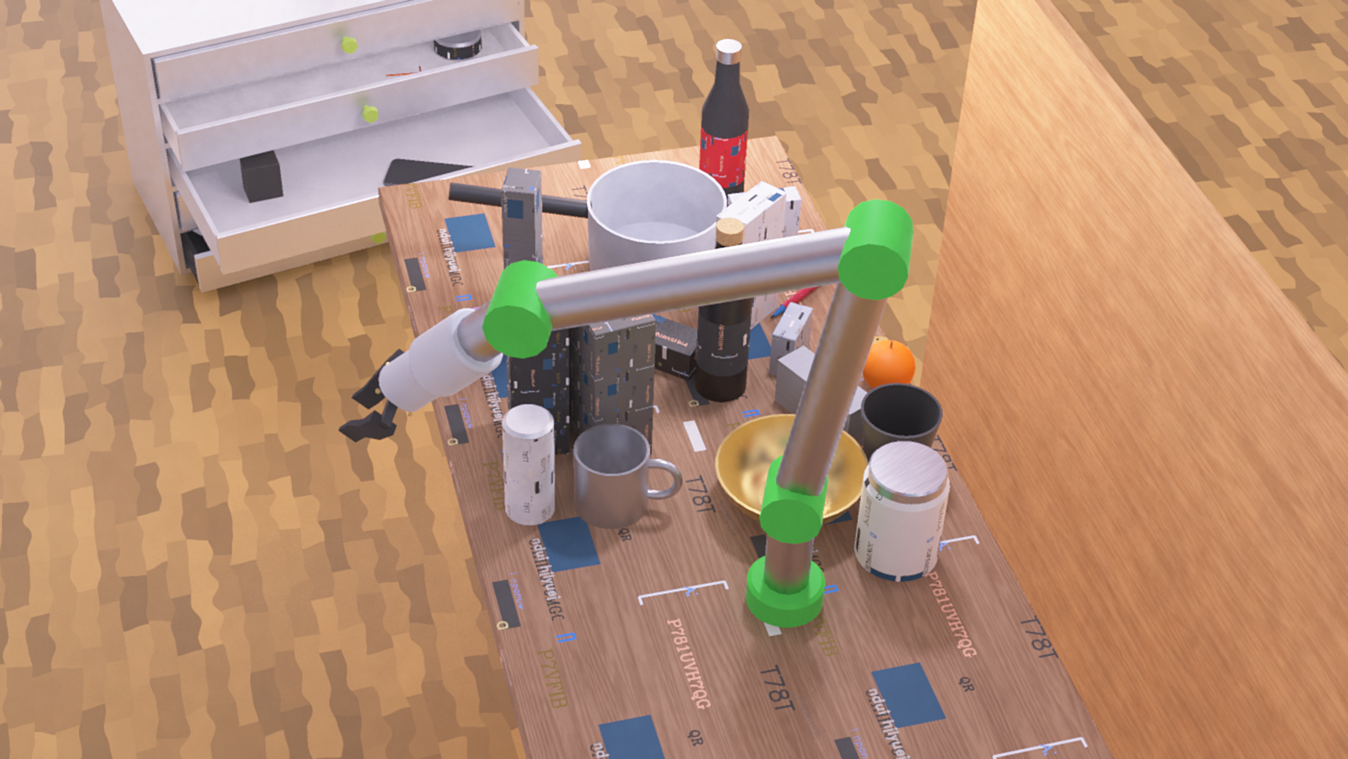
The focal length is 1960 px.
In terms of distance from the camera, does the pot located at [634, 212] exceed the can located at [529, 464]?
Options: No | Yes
Yes
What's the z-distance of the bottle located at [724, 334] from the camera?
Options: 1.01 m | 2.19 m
2.19 m
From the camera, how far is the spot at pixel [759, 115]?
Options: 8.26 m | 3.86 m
3.86 m
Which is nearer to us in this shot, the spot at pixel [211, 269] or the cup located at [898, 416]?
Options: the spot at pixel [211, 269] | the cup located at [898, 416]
the cup located at [898, 416]
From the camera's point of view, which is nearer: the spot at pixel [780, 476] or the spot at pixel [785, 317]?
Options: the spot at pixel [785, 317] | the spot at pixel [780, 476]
the spot at pixel [780, 476]
